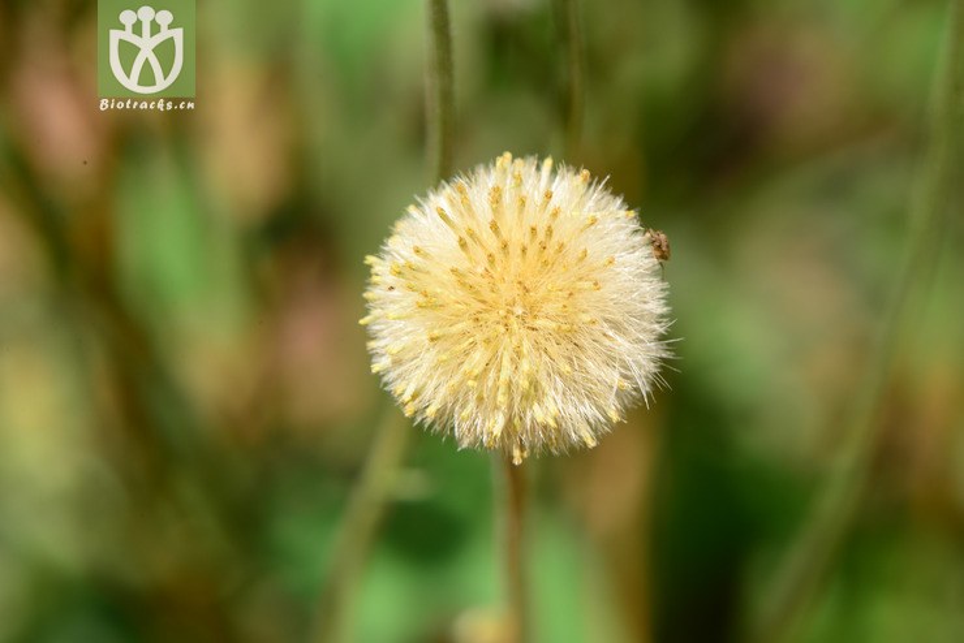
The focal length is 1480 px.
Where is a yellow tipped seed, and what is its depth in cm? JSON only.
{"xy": [516, 310], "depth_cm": 9.3}
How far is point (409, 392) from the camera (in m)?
0.093
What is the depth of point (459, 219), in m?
0.096
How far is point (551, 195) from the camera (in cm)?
9.5
